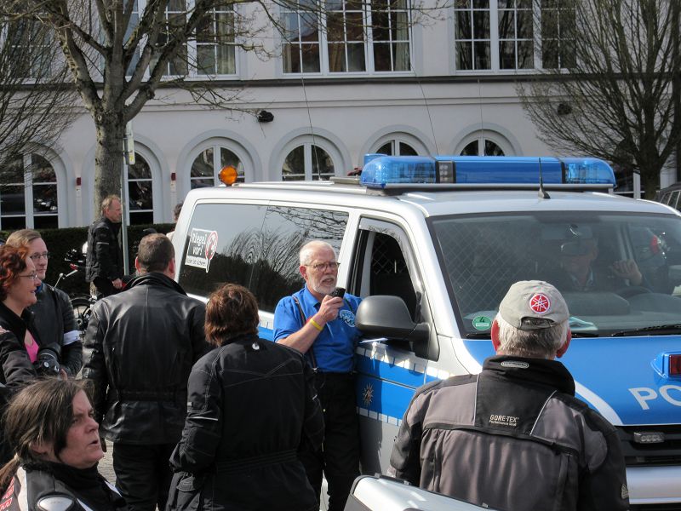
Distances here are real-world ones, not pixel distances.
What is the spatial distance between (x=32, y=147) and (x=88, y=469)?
18.9 m

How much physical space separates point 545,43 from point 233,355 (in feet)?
68.6

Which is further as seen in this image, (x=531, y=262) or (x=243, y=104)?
(x=243, y=104)

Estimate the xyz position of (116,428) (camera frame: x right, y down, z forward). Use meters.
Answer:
(-1.10, 0.85, 4.85)

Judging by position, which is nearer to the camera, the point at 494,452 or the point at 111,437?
the point at 494,452

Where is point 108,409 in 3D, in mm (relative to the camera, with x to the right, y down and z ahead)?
(-1155, 765, 4941)

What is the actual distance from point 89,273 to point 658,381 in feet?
28.7

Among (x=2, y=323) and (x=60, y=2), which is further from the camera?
(x=60, y=2)

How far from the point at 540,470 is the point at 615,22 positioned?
65.4ft

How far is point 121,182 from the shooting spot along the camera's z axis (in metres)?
14.8

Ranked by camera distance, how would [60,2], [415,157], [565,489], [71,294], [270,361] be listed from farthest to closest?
[71,294]
[60,2]
[415,157]
[270,361]
[565,489]

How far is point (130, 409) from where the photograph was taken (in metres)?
4.86

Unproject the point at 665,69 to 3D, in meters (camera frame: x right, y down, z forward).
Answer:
(7.02, -4.02, 21.44)

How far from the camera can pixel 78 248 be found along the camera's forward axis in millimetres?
20625

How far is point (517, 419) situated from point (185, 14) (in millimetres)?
12882

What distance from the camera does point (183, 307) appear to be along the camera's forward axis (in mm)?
4961

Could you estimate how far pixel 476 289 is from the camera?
4.46 metres

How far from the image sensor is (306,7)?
14.1 metres

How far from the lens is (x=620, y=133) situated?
22.0m

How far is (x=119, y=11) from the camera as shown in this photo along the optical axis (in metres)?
14.5

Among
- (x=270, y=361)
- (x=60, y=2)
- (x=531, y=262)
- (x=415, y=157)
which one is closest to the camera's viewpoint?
(x=270, y=361)

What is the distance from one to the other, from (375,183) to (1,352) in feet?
6.87

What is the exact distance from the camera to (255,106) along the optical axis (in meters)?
24.7
